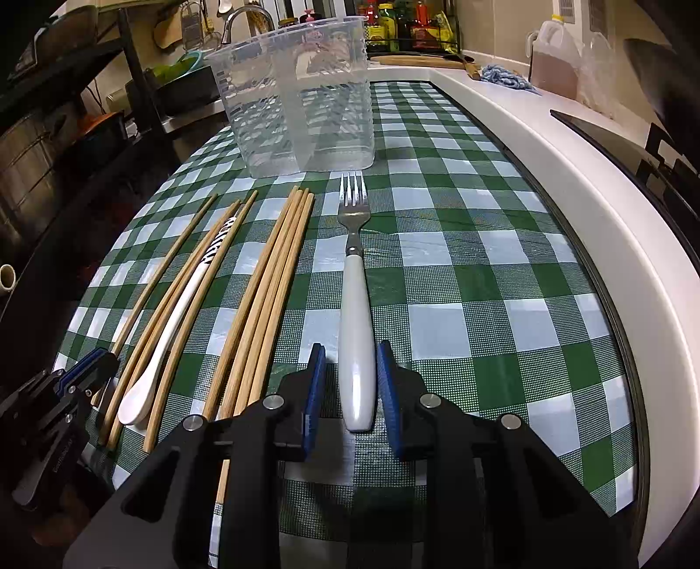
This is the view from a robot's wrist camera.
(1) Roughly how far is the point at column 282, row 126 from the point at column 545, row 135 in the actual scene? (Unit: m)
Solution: 0.253 meters or so.
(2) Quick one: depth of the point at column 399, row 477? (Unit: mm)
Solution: 92 millimeters.
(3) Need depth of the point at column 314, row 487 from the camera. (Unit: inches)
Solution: 3.6 inches from the camera.
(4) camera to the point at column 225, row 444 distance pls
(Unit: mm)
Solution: About 63 millimeters.
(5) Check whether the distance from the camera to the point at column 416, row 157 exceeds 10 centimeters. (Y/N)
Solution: Y
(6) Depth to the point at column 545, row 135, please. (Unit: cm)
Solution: Somewhere near 17.0 centimeters.
